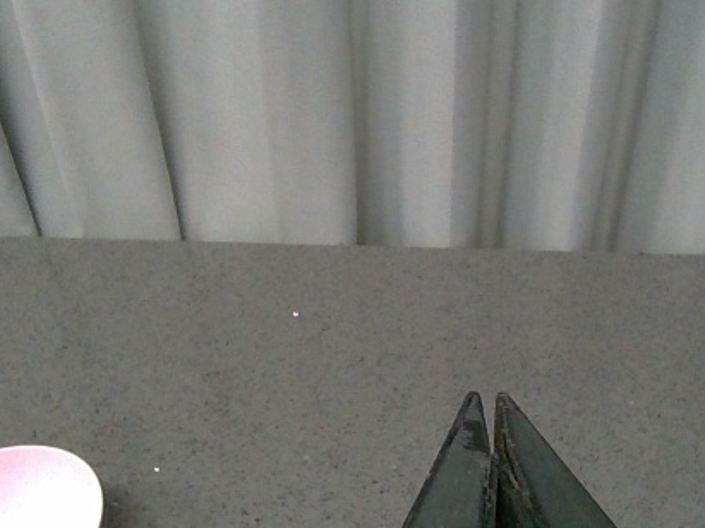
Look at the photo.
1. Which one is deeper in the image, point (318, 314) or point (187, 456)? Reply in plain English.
Point (318, 314) is further away.
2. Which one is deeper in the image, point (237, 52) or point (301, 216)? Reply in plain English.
Point (301, 216) is further away.
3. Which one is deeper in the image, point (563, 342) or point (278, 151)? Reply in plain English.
Point (278, 151) is further away.
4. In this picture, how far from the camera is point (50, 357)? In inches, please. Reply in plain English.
Around 21.7 inches.
